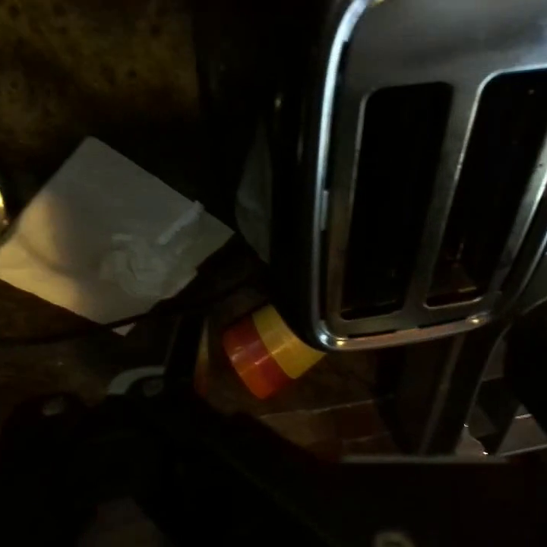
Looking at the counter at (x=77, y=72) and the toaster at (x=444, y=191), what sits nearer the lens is the toaster.
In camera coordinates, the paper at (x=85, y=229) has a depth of 44.7 centimetres.
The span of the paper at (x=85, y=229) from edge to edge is 13.5 centimetres.
